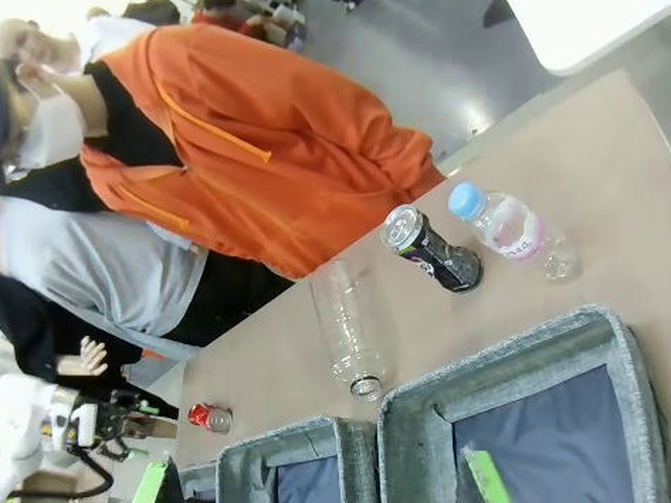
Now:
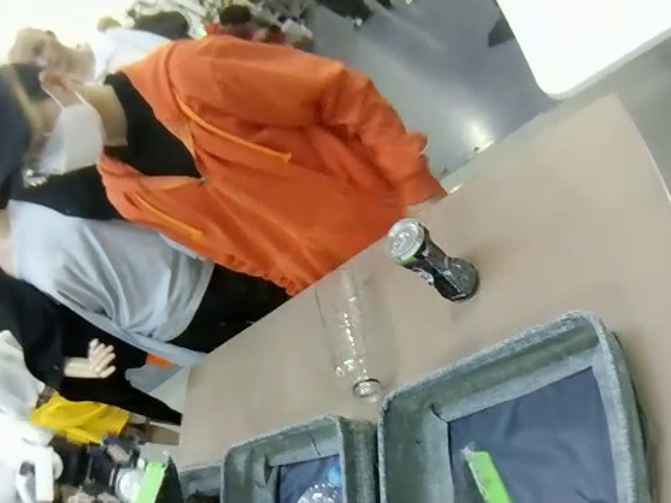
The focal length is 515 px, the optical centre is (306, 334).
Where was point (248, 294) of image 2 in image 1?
[244, 284]
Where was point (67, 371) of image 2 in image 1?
[60, 370]
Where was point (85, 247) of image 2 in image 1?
[74, 241]
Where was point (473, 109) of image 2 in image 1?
[469, 90]
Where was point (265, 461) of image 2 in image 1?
[262, 461]
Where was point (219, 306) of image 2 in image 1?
[213, 299]
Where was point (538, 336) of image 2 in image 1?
[548, 332]
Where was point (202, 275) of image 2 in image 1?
[195, 266]
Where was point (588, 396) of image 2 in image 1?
[601, 395]
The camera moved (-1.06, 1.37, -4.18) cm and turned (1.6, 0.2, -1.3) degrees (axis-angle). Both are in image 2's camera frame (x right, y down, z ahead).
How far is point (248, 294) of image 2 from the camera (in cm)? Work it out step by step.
Same point in image 1: (244, 284)
Lens distortion: small
Corrected for the turn = (244, 284) rotated by (-1.6, -0.2, 1.3) degrees = (243, 297)
Disparity in x = 243 - 248 = -5 px, too small to triangulate
Depth by eye: about 147.1 cm
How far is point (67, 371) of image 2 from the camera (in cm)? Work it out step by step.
Same point in image 1: (60, 370)
Lens distortion: too large to triangulate
Depth by eye: about 125.2 cm
